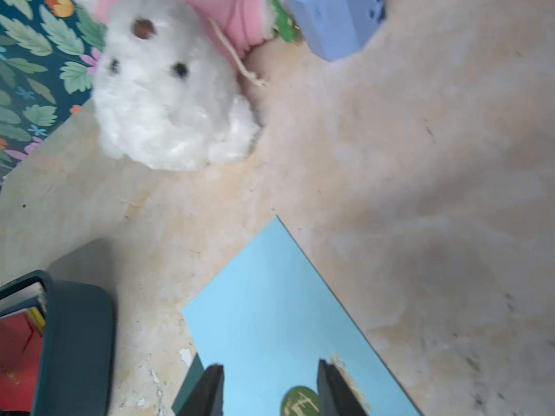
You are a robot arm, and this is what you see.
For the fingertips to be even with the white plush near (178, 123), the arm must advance 153 mm.
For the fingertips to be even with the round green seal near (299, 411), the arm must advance 38 mm.
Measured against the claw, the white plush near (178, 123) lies left.
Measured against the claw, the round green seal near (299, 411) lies right.
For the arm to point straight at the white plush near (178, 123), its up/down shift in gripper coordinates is 61 mm up.
